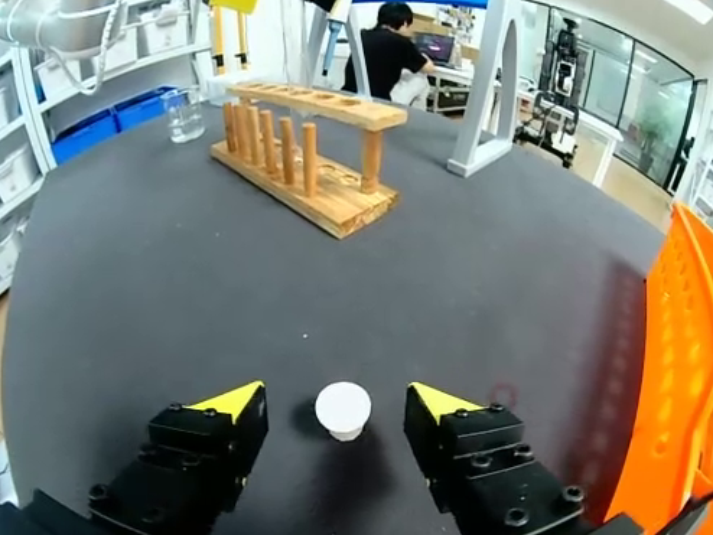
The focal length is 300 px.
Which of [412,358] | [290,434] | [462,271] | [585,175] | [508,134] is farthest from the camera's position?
[585,175]

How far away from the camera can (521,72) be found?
13.522ft

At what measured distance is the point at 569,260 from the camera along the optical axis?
21.9 centimetres

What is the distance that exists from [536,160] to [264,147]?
1.244 feet

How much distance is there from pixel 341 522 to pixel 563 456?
11.6 centimetres

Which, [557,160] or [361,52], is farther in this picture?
[557,160]

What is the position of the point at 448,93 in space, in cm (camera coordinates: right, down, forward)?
(106.0, -197.5, 293.7)

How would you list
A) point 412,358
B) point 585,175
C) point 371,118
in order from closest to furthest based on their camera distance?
1. point 412,358
2. point 371,118
3. point 585,175

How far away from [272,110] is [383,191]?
1.252 feet

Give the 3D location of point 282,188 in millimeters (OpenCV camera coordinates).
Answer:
(-63, -68, 249)

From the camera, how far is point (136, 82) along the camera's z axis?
1454 millimetres

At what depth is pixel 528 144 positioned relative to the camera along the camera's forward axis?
109.42 inches

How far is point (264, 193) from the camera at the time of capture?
269 millimetres

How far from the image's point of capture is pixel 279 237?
0.222 meters

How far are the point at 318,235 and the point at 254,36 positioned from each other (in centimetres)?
262.7

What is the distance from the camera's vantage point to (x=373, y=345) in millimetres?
160

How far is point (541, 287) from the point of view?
194 millimetres

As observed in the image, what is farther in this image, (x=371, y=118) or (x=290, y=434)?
(x=371, y=118)

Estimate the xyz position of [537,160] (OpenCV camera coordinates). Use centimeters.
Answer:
(27.4, -16.2, 38.1)

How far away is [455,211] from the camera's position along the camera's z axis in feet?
0.846

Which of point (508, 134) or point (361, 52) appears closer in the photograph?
point (508, 134)

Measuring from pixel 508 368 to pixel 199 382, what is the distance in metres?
0.168

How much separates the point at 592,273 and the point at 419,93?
5.671 ft
